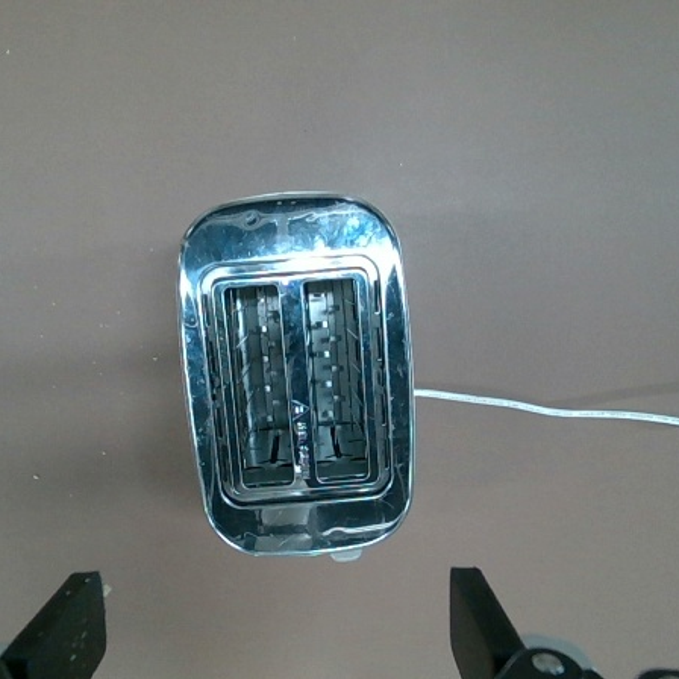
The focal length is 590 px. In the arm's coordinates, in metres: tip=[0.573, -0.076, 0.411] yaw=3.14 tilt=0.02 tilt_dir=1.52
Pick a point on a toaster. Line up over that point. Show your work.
Toaster: pixel (294, 381)
Where the gripper would land: (296, 406)
Error right in the image ≈ -0.001 m
Error up in the image ≈ 0.018 m
Image right, in the arm's axes = (cos(yaw), sin(yaw)) = (cos(3.14), sin(3.14)) = (-1.000, 0.002)
Image up, in the arm's axes = (-sin(yaw), cos(yaw)) = (-0.002, -1.000)
Move = error right × image right + error up × image up = -0.001 × (-1.000, 0.002) + 0.018 × (-0.002, -1.000) = (0.001, -0.018) m
Target = tip + move = (0.573, -0.076) + (0.001, -0.018) = (0.574, -0.094) m
Distance to move = √(0.001² + (-0.018)²) = 0.018 m
Lined up before moving (within 0.02 m)? 0.018 < 0.02, so yes
